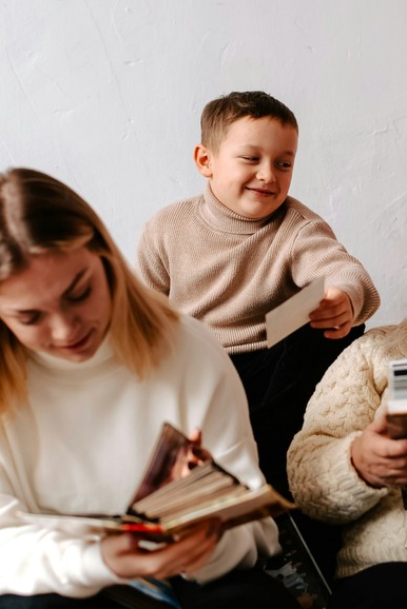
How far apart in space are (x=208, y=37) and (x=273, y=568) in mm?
1464

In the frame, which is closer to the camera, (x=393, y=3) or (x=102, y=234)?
(x=102, y=234)

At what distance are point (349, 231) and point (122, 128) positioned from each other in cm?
67

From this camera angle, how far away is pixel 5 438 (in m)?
1.53

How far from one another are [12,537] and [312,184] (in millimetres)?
1468

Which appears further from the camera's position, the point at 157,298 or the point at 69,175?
the point at 69,175

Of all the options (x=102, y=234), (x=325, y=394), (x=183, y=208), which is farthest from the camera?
(x=183, y=208)

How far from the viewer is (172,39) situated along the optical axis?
2.60 meters

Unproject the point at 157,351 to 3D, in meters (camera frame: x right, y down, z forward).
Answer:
(-0.07, 0.07, 1.55)

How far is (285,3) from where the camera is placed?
2.57 m

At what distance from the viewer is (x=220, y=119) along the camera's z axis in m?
2.19

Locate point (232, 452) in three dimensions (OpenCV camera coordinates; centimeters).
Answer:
(5, 23, 156)

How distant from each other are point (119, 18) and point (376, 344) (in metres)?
1.26

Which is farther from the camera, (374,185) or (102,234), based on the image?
(374,185)

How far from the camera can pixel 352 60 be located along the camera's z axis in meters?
2.57

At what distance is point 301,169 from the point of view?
263 cm

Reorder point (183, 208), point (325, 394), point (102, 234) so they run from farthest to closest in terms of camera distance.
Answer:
point (183, 208)
point (325, 394)
point (102, 234)

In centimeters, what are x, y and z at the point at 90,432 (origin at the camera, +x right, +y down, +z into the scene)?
(-18, 20, 155)

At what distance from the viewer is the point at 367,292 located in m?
2.03

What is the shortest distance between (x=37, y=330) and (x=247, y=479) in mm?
410

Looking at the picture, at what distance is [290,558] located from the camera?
1733mm

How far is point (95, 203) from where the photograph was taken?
2698 millimetres

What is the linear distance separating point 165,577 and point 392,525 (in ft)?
1.60
